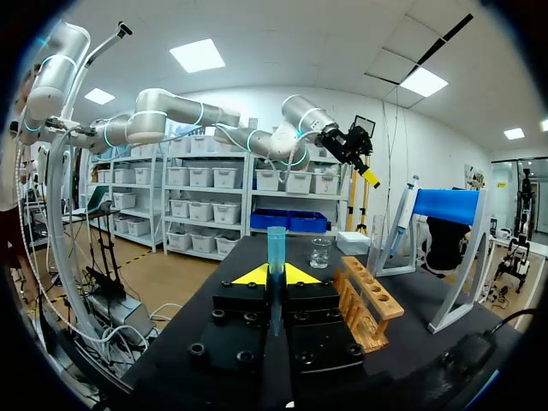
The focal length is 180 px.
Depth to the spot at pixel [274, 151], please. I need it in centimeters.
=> Close to 51.1cm.
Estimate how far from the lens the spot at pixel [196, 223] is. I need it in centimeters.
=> It's roughly 203.7cm from the lens.
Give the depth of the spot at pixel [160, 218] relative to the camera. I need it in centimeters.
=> 233.0cm or so.
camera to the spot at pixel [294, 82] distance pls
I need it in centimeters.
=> Roughly 231.2cm.
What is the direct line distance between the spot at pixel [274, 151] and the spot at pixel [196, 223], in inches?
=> Looks like 73.2in.
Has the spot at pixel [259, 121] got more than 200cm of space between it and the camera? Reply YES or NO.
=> YES
